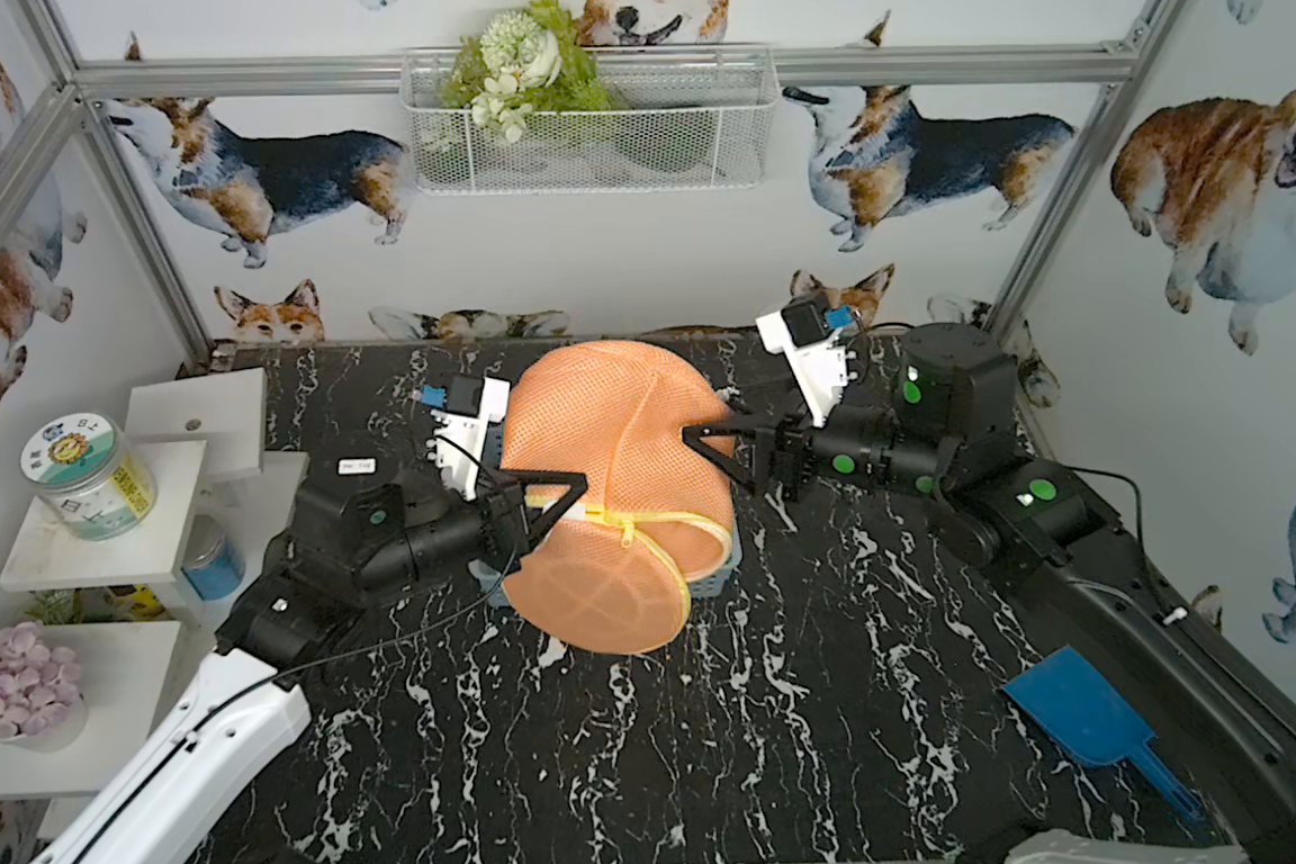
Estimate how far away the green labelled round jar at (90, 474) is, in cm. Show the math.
Physical span ~ 8.7 cm
Opposite edges: (52, 511), (127, 436)
Span in pixels = sqrt((127 - 52)**2 + (511 - 436)**2) = 106 px
Focal length ~ 840 px
Depth = focal length * physical span / span in pixels = 840 * 8.7 / 106 = 68.9 cm
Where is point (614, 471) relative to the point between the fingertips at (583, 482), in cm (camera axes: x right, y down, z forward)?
2.5, -0.8, 0.1
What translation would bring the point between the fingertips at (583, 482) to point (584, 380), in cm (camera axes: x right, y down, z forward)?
0.0, -8.0, -3.3
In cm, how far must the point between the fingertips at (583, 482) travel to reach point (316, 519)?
23.0
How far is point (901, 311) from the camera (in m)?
1.267
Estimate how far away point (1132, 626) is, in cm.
47.1
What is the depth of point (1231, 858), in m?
0.506
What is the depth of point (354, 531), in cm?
53.4
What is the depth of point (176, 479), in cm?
80.6
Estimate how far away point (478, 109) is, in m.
0.830
